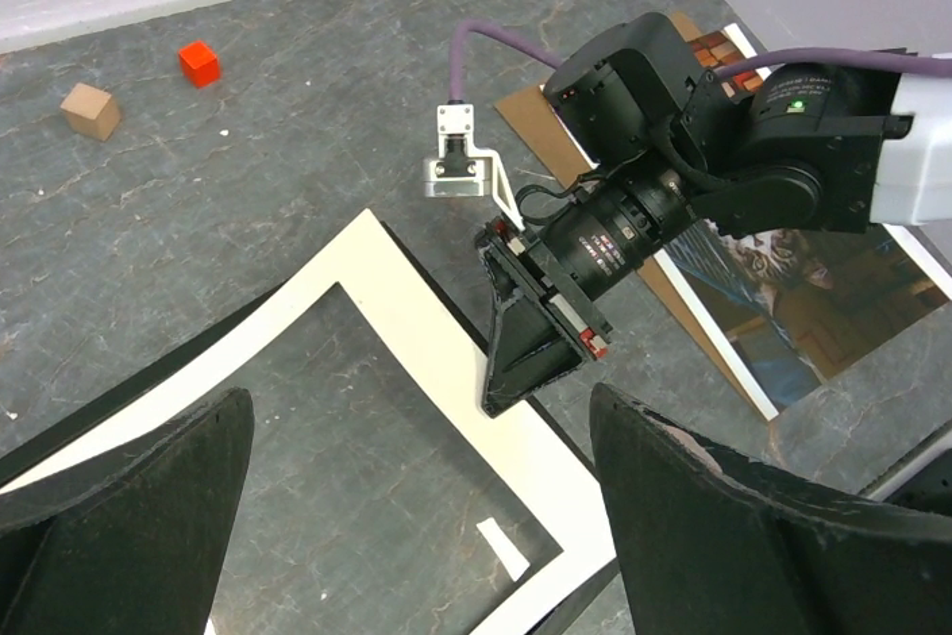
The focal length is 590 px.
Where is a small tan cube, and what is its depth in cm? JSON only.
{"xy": [89, 107], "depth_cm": 47.8}
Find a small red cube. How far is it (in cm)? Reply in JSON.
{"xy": [196, 57], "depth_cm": 52.2}
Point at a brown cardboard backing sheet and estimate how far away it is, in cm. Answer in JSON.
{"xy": [525, 111], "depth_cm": 59.7}
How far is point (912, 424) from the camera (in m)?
0.544
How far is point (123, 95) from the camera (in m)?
0.522
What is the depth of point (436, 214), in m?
0.536
